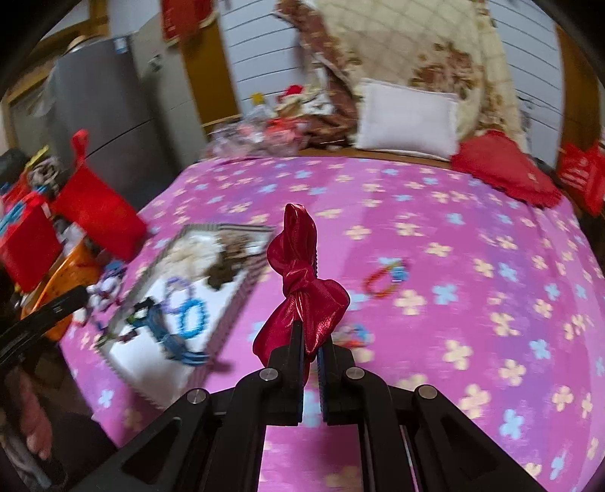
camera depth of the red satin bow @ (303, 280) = 4.6 inches
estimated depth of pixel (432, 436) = 1.6 inches
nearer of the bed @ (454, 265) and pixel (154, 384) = pixel (154, 384)
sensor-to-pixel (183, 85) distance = 39.4 inches
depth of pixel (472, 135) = 26.1 inches
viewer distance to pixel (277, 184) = 23.3 inches
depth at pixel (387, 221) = 16.3 inches
